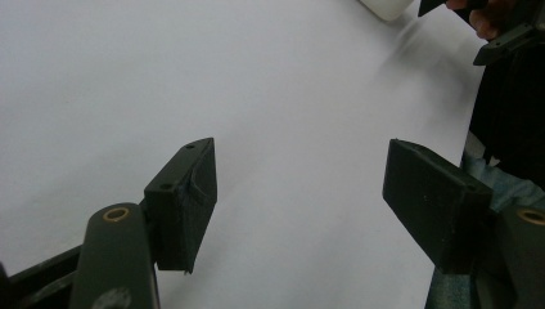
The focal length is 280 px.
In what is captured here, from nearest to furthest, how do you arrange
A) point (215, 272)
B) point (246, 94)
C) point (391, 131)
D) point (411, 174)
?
point (411, 174)
point (215, 272)
point (246, 94)
point (391, 131)

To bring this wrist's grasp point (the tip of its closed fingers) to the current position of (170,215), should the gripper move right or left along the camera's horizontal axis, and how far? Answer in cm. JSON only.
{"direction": "left", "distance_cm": 3.5}

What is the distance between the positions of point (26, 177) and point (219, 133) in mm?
101

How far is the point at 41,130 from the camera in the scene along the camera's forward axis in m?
0.144

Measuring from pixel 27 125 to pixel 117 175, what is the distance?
51mm

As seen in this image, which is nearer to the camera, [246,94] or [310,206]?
[310,206]

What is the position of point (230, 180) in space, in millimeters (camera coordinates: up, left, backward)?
(-16, 26, -174)

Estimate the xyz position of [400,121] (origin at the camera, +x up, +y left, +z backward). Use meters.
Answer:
(0.033, -0.126, -0.275)

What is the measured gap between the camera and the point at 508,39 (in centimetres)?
23.6

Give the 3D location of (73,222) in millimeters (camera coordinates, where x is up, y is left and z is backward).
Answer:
(-32, 94, -131)

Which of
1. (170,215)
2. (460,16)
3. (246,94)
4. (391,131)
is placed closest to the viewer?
(170,215)

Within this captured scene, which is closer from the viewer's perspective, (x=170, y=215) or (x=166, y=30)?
(x=170, y=215)

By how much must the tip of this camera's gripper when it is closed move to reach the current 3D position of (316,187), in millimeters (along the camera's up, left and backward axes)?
(-21, -22, -87)

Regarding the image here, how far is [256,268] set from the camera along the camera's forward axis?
156mm

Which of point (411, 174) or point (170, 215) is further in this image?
point (411, 174)

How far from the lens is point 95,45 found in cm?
17.9

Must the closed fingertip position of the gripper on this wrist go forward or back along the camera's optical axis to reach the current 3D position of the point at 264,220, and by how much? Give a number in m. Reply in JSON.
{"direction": "forward", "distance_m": 0.060}

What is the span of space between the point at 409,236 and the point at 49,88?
0.850 feet

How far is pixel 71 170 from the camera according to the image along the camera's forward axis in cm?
14.1

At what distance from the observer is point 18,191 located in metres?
0.129

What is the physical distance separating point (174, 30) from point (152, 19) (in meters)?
0.017

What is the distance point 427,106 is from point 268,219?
0.791 ft

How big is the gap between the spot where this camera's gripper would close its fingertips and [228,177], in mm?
75

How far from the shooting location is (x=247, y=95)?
0.211m

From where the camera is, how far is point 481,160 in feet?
1.123

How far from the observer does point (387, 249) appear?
0.653 feet

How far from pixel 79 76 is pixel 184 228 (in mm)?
147
